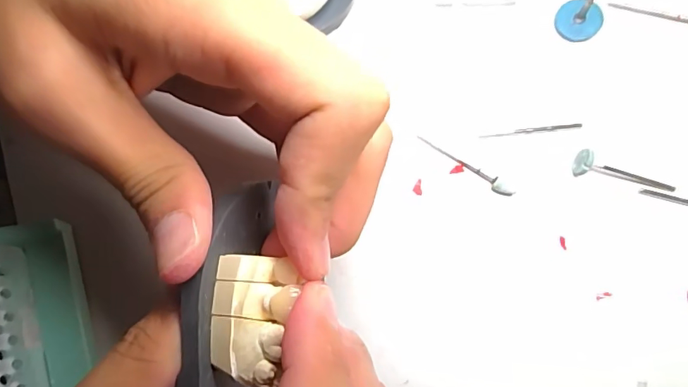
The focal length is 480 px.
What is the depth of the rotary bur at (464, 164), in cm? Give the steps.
Opposite edges: (419, 135), (509, 196)
Actual size ≈ 4.6 cm
Apparent size = sqrt((509 - 419)^2 + (196 - 135)^2) = 109 px
Distance from the camera = focal length * actual size / apparent size = 480 * 4.6 / 109 = 20.3 cm
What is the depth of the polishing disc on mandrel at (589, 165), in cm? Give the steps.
Opposite edges: (571, 170), (675, 188)
Actual size ≈ 4.3 cm
Apparent size = sqrt((675 - 571)^2 + (188 - 170)^2) = 106 px
Distance from the camera = focal length * actual size / apparent size = 480 * 4.3 / 106 = 19.5 cm
